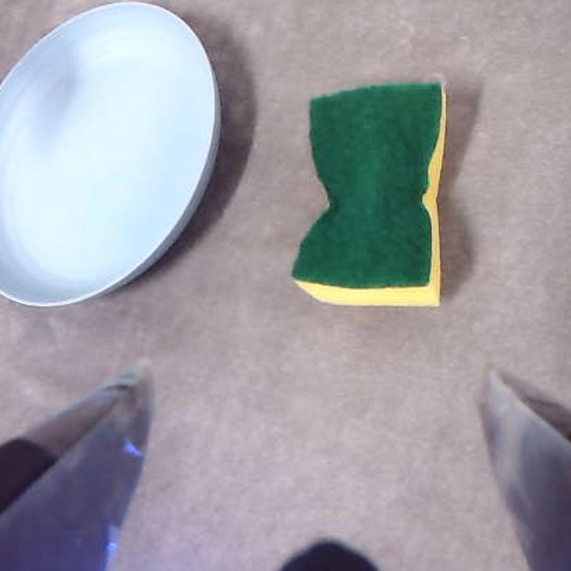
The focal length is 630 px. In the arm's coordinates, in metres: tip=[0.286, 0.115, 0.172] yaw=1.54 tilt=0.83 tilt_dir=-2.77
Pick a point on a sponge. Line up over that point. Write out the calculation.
Sponge: pixel (371, 254)
Spot straight below the gripper: (462, 448)
Gap right in the picture ≈ -0.027 m
Gap up in the picture ≈ 0.080 m
Picture right, in the arm's axes = (cos(yaw), sin(yaw)) = (cos(1.54), sin(1.54)) = (0.031, 1.000)
Picture up, in the arm's axes = (-sin(yaw), cos(yaw)) = (-1.000, 0.031)
Move = gap right * picture right + gap up * picture up = -0.027 * (0.031, 1.000) + 0.080 * (-1.000, 0.031) = (-0.081, -0.025) m
New position = tip + move = (0.286, 0.115) + (-0.081, -0.025) = (0.205, 0.090) m
Distance to move = sqrt((-0.081)^2 + (-0.025)^2) = 0.085 m
Lined up before moving (within 0.02 m)? 0.085 >= 0.02, so no
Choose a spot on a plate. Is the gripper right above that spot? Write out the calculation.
Plate: pixel (89, 163)
Spot straight below the gripper: (462, 448)
Gap right in the picture ≈ -0.227 m
Gap up in the picture ≈ 0.183 m
Picture right, in the arm's axes = (cos(yaw), sin(yaw)) = (cos(1.54), sin(1.54)) = (0.031, 1.000)
Picture up, in the arm's axes = (-sin(yaw), cos(yaw)) = (-1.000, 0.031)
Move = gap right * picture right + gap up * picture up = -0.227 * (0.031, 1.000) + 0.183 * (-1.000, 0.031) = (-0.190, -0.221) m
New position = tip + move = (0.286, 0.115) + (-0.190, -0.221) = (0.096, -0.106) m
Distance to move = sqrt((-0.190)^2 + (-0.221)^2) = 0.291 m
Lined up (within 0.02 m)? 0.291 >= 0.02, so no
